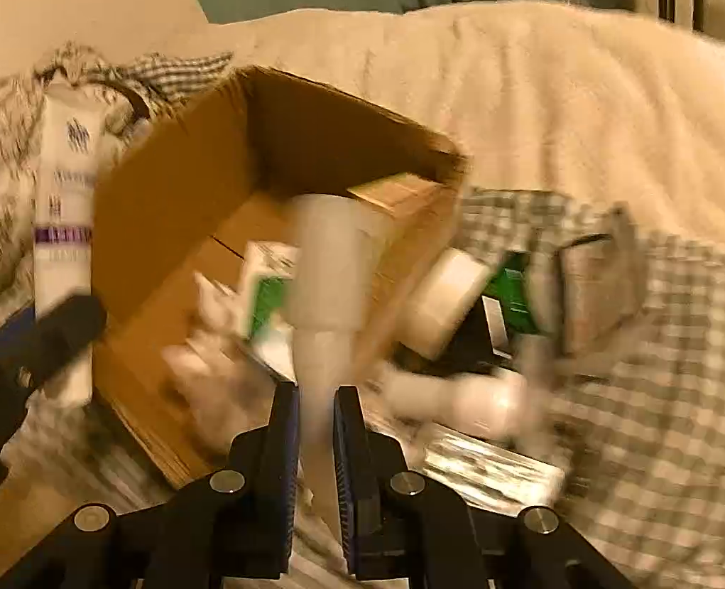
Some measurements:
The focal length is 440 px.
Can you tell me whether the white bottle at (326,275) or the foil pack at (493,471) is closer to the camera?
Answer:
The white bottle
Where along the depth axis is the open cardboard box at (172,177), counting from the camera?
Answer:
Roughly 0.349 meters
Could you tell me how far apart the open cardboard box at (172,177) and the foil pack at (493,471) really are?
Answer:
Roughly 0.345 meters
Tell me the distance from the camera to the surface at (369,149).
Answer:
Roughly 0.337 meters
Of the surface at (356,238) and the surface at (300,559), which has the smaller depth?
Answer:
The surface at (356,238)
From the viewpoint of this shot, is the surface at (212,350) under 0.7 meters away? True or false?
Answer:
True
Where along the depth axis is the surface at (470,481), counting from the camera?
Answer:
Roughly 0.260 meters
Not the pixel distance, the real one: how far is the surface at (356,238) from the white bottle at (326,275)?
Answer:
Roughly 0.019 meters
